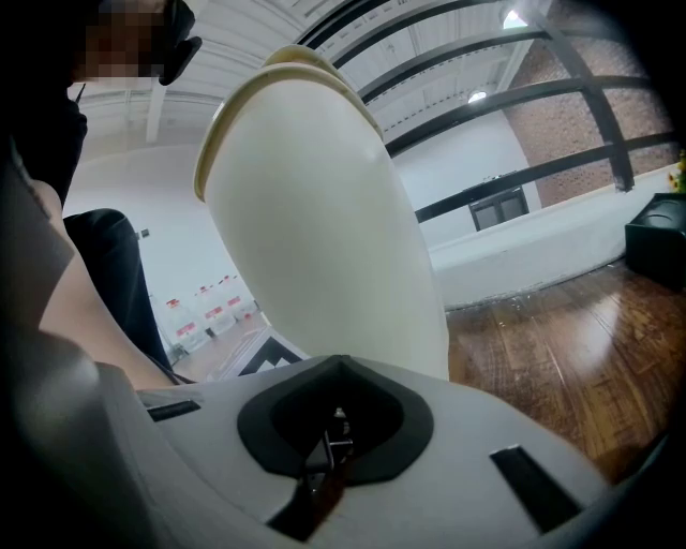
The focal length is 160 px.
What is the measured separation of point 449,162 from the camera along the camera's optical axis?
4.706 meters

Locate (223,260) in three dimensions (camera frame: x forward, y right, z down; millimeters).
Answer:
(2035, -1723, -165)

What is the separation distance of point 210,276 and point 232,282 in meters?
0.308

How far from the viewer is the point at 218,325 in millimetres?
1699

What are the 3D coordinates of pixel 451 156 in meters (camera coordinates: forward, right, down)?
(4.586, 4.057, -4.295)

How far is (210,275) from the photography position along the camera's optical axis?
183.9 centimetres

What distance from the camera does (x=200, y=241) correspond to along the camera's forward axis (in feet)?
6.084

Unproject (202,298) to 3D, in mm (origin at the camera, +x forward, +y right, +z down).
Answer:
(1672, -1793, 348)

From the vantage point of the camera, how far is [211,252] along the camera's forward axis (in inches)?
76.12

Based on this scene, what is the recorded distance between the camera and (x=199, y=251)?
5.953 feet

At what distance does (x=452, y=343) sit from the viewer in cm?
26.9

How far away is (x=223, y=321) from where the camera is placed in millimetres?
1761

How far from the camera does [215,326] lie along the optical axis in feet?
5.491
